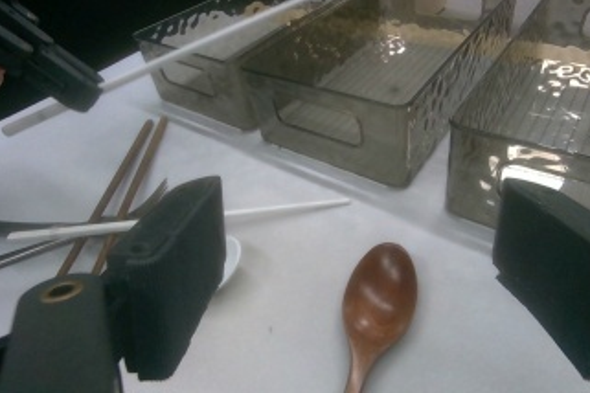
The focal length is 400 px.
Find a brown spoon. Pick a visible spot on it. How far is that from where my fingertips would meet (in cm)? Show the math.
Where the fingertips would meet: pixel (354, 204), depth: about 11.2 cm
Brown spoon: pixel (381, 291), depth: about 22.7 cm
Forward = object depth - fingertip depth = 22.7 - 11.2 = 11.5 cm
Right of the fingertips: about 2.5 cm
Down from the fingertips: about 5.8 cm
Distance = sqrt(forward^2 + right^2 + down^2) = sqrt(11.5^2 + 2.5^2 + 5.8^2) = 13.1 cm
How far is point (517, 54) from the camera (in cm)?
33.1
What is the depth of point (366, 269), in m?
0.237
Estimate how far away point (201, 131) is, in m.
0.406
